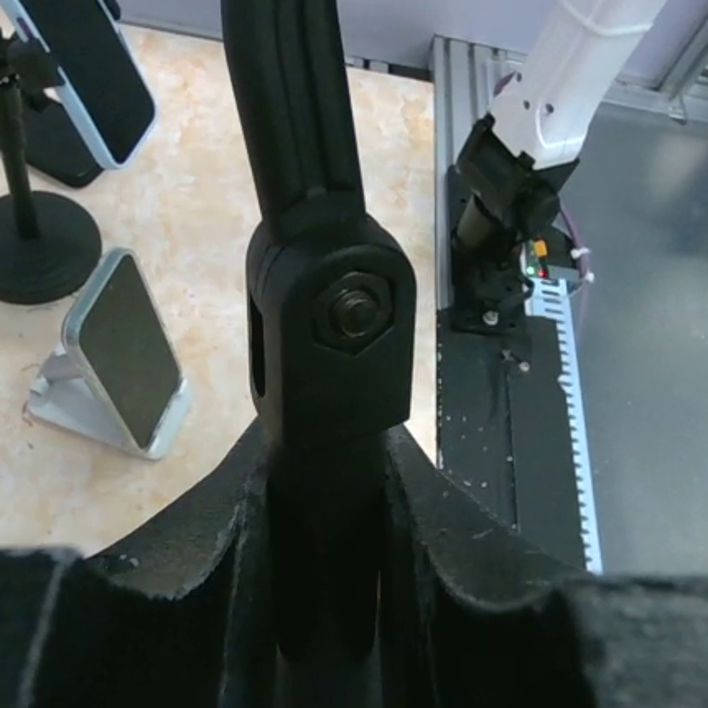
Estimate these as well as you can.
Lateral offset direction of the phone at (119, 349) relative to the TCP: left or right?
Left.

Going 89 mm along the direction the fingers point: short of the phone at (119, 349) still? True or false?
True.

